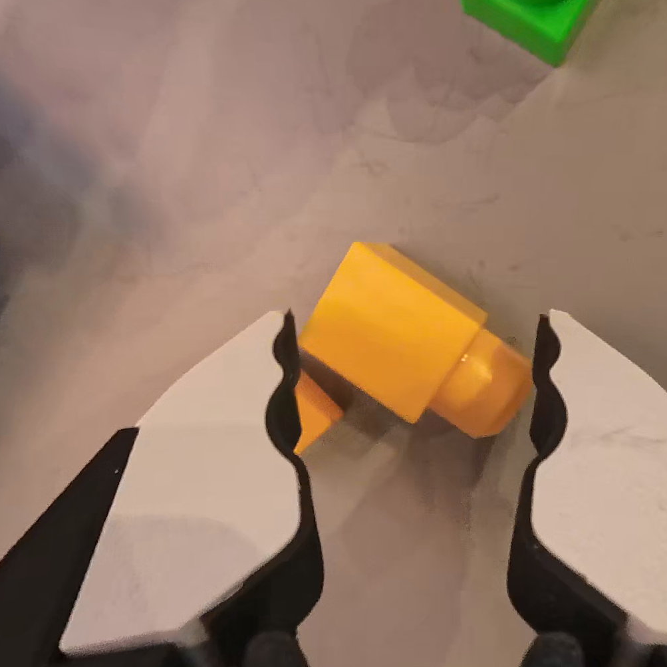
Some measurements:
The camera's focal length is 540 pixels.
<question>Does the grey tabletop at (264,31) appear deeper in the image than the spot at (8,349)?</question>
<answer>nope</answer>
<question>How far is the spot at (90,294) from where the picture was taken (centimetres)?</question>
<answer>20.3 centimetres</answer>
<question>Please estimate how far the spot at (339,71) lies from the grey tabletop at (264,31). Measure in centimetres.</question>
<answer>2.6 centimetres</answer>
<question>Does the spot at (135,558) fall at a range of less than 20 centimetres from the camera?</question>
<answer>yep</answer>
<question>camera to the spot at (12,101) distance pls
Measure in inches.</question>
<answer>7.9 inches</answer>
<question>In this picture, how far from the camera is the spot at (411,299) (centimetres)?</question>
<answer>13.3 centimetres</answer>
